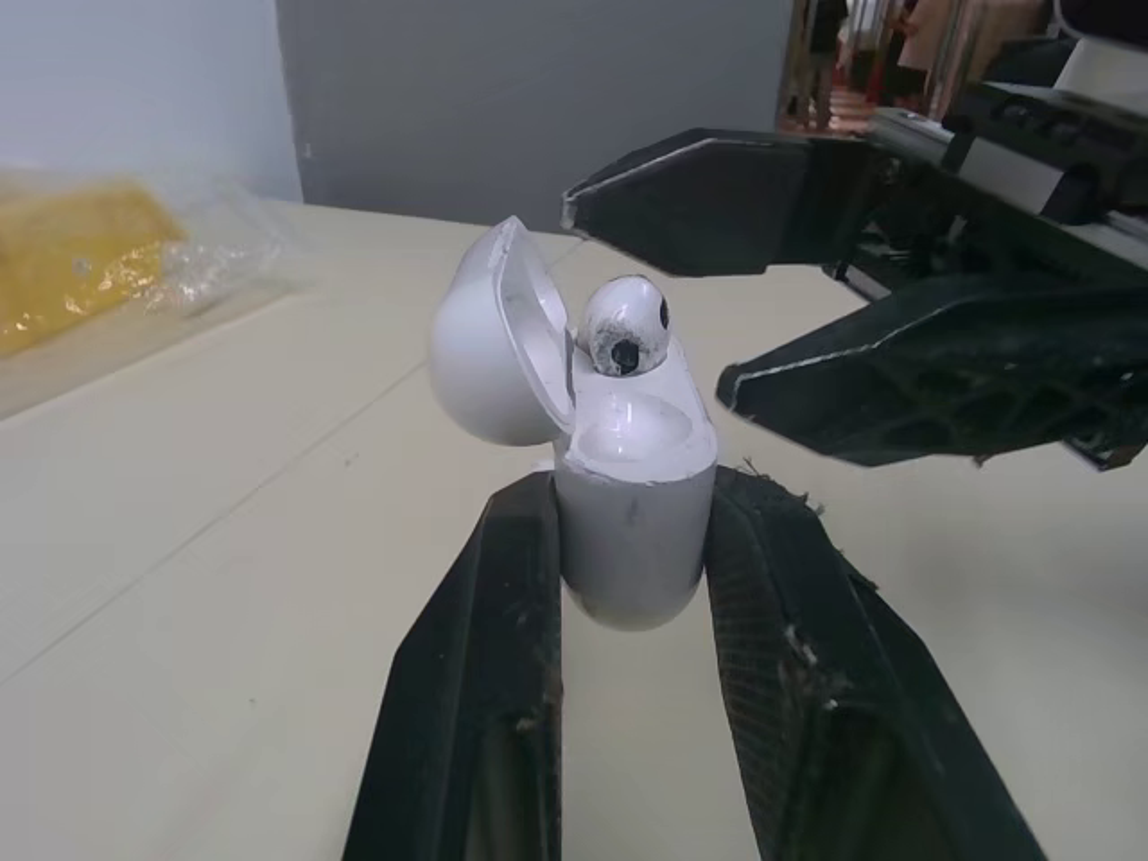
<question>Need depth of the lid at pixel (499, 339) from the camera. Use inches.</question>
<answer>about 3.2 inches</answer>
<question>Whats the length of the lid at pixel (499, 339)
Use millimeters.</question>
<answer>about 30 millimeters</answer>
